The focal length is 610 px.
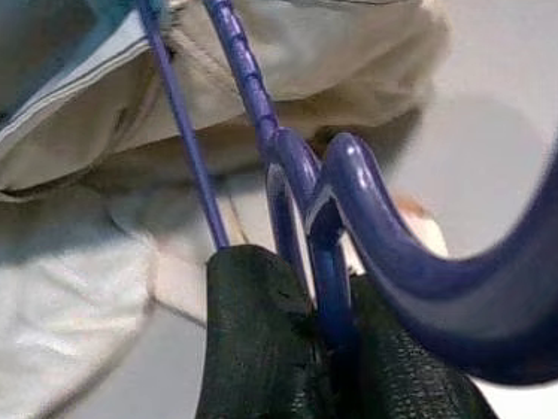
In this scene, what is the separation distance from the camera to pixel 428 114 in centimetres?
45.4

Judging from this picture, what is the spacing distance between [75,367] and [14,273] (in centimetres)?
6.9

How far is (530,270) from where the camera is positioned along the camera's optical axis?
2.07 inches

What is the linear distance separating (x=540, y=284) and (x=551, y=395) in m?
0.219

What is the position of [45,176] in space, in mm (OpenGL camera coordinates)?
(-111, 15, -289)

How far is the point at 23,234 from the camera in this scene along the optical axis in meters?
0.304

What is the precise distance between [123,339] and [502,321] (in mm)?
227

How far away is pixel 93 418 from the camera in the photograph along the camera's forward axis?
0.237 meters

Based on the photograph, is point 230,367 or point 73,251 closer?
point 230,367

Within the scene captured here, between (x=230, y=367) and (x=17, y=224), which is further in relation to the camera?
(x=17, y=224)

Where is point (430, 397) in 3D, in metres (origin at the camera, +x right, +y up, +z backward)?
(0.016, -0.019, -0.061)

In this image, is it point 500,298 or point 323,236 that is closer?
point 500,298

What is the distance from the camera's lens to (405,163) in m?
0.396

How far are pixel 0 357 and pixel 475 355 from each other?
9.53 inches

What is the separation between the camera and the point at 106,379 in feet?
0.823

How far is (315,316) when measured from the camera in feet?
0.241

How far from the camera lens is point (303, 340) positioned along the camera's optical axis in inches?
2.65
